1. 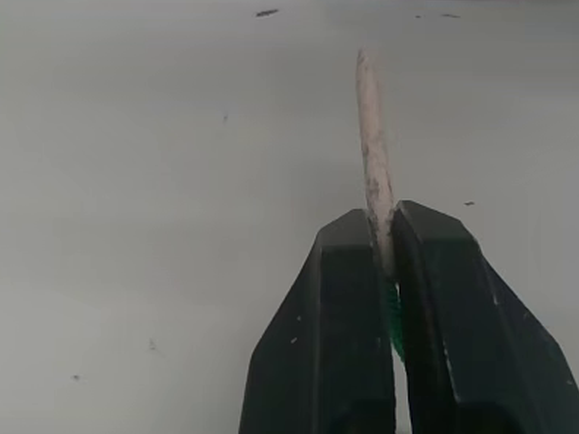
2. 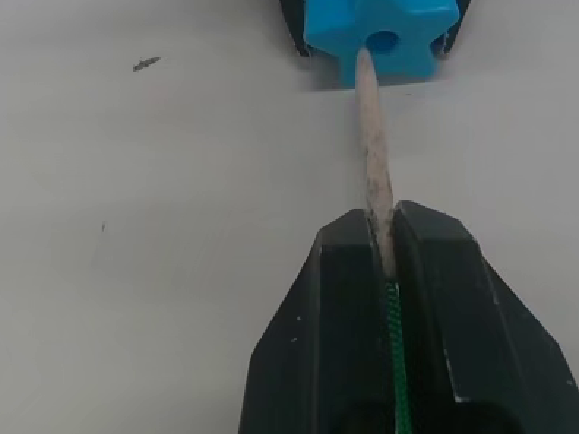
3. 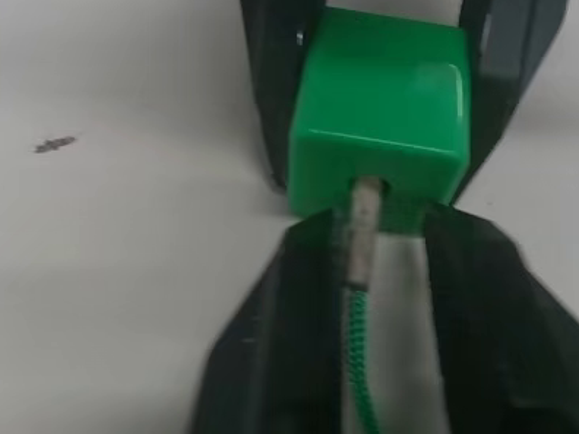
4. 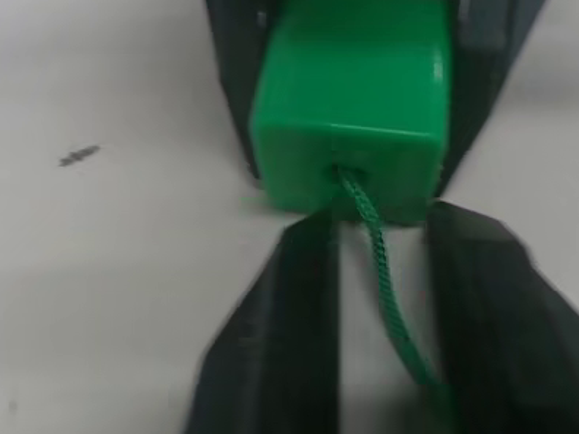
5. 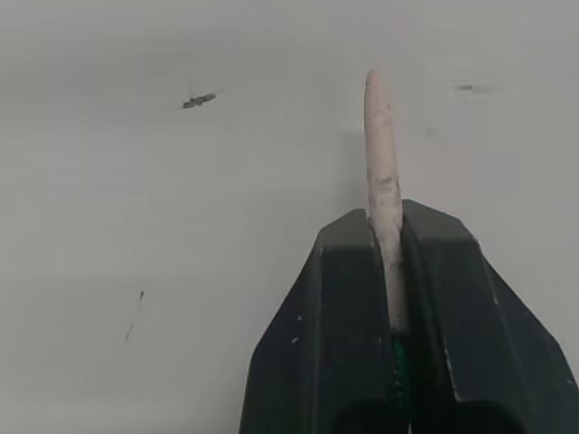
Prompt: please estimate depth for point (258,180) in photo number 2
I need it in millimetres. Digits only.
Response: 128

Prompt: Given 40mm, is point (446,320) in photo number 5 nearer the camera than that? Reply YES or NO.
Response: NO

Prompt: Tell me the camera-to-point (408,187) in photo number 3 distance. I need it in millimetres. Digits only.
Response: 94

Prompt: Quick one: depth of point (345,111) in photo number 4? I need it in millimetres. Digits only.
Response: 82

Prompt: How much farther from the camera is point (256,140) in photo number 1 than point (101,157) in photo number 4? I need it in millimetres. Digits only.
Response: 50

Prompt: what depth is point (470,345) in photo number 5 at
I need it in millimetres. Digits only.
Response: 62

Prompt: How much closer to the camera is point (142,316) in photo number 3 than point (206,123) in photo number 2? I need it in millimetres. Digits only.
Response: 40

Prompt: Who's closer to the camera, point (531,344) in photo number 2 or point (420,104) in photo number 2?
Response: point (531,344) in photo number 2

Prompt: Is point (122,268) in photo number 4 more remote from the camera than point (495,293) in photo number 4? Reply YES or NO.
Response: YES

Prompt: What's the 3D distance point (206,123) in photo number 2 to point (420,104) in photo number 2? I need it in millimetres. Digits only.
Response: 50

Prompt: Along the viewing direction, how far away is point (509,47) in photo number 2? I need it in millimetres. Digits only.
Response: 133

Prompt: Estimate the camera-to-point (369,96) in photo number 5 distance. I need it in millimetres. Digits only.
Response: 121

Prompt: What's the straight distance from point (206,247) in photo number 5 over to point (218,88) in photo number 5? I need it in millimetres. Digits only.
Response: 41

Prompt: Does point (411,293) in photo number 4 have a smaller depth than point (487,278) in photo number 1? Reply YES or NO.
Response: NO

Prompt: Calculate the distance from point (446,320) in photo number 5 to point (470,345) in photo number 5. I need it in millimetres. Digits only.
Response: 4

